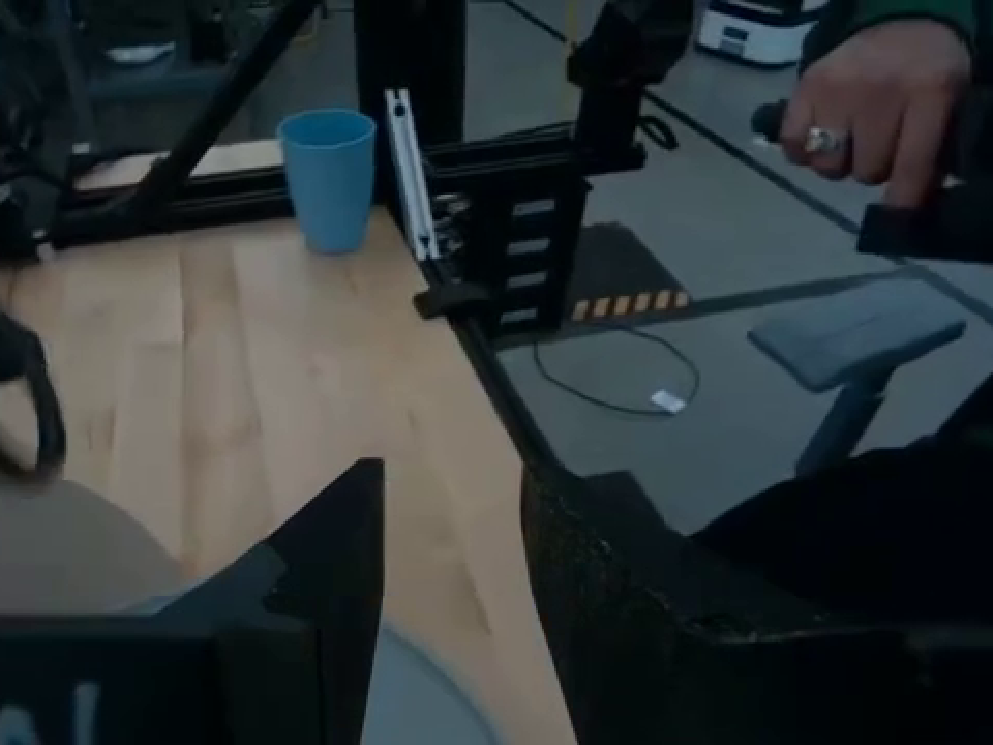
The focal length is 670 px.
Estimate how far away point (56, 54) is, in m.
2.390
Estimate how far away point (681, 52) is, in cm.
65.7
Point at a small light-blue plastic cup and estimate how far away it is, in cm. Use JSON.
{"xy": [327, 137], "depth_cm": 57.6}
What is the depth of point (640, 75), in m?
0.662
